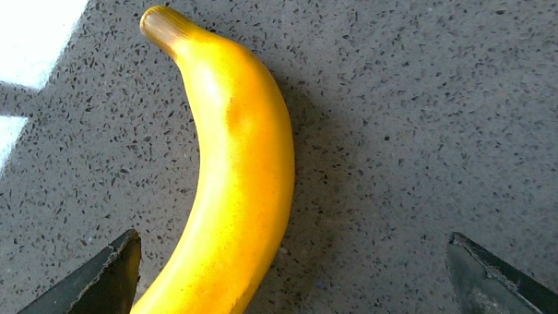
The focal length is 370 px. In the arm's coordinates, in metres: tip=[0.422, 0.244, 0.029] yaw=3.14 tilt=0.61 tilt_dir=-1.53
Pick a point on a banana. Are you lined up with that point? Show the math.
Banana: pixel (202, 291)
Spot straight below the gripper: (286, 227)
Offset right in the picture ≈ -0.032 m
Offset up in the picture ≈ -0.025 m
Picture right, in the arm's axes = (cos(yaw), sin(yaw)) = (cos(3.14), sin(3.14)) = (-1.000, 0.002)
Picture up, in the arm's axes = (-sin(yaw), cos(yaw)) = (-0.002, -1.000)
Move = offset right * picture right + offset up * picture up = -0.032 * (-1.000, 0.002) + (-0.025) * (-0.002, -1.000) = (0.032, 0.025) m
New position = tip + move = (0.422, 0.244) + (0.032, 0.025) = (0.454, 0.269) m
Length of the move = sqrt(0.032^2 + 0.025^2) = 0.041 m
Lined up (within 0.02 m)? 0.041 >= 0.02, so no
